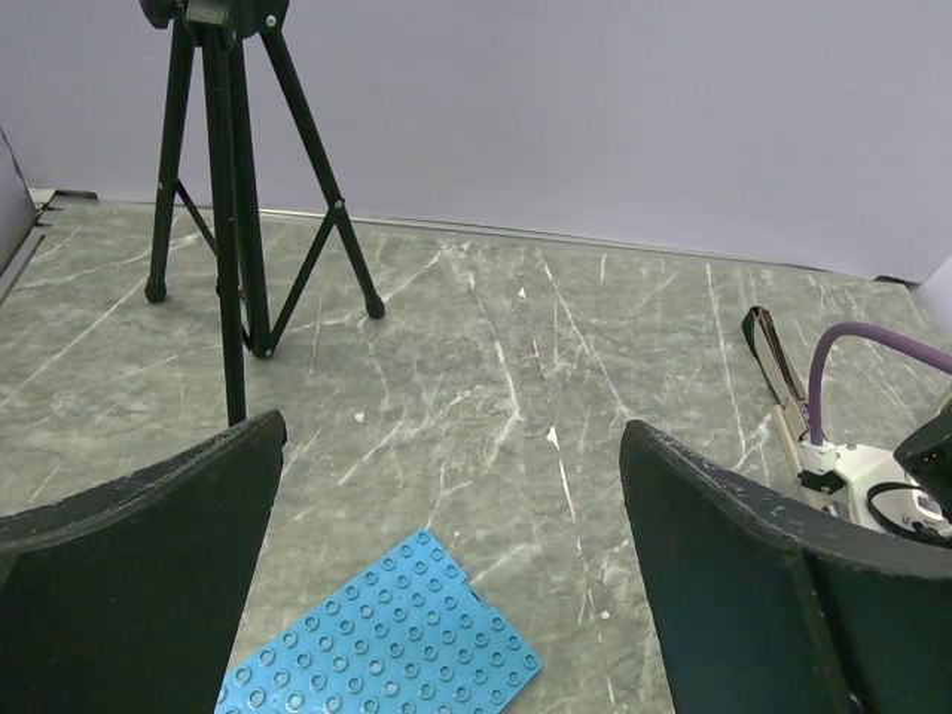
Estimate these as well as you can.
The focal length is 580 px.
Sideways distance, fingertips to the blue studded plate at pixel (x=405, y=640) (millimetres)? Use a full sentence.
The left/right gap between the gripper fingers and the blue studded plate at pixel (x=405, y=640) measures 40 mm left.
Tell me the along-axis distance from the gripper's tips to the blue studded plate at pixel (x=405, y=640). (Unit: millimetres) Use a full sentence.
Along the tool axis, the blue studded plate at pixel (x=405, y=640) sits beyond the tool tip by 20 mm.
